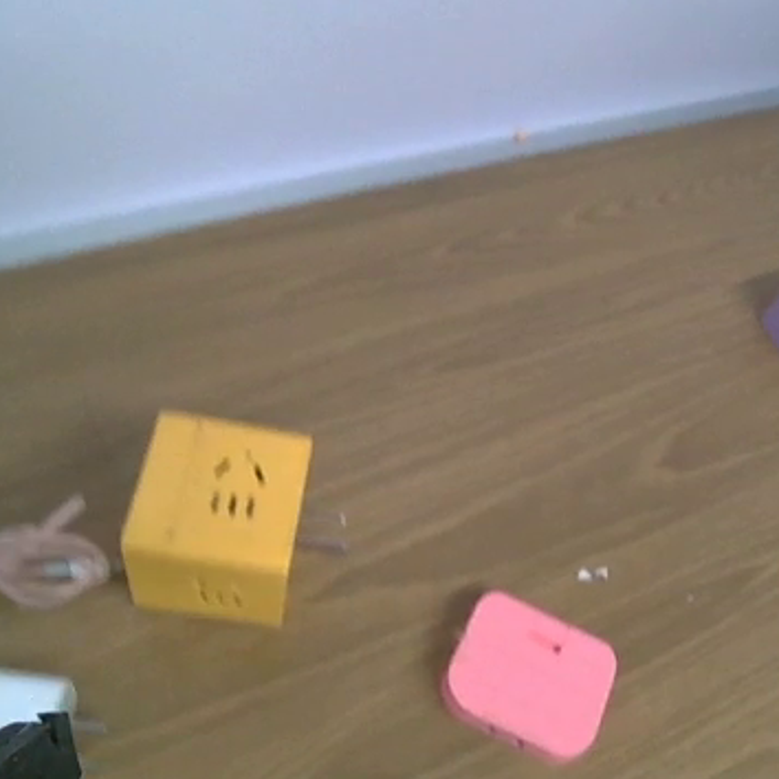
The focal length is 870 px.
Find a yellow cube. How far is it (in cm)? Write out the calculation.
Position in the image: (216, 507)
Opposite edges: (196, 612), (229, 423)
Size in the image = sqrt((229 - 196)**2 + (612 - 423)**2) = 192 px
Physical size ~ 7.5 cm
Distance = focal length * physical size / size in the image = 870 * 7.5 / 192 = 34.0 cm
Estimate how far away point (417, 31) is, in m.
0.462
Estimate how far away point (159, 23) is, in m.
0.383
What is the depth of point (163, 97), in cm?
41.6
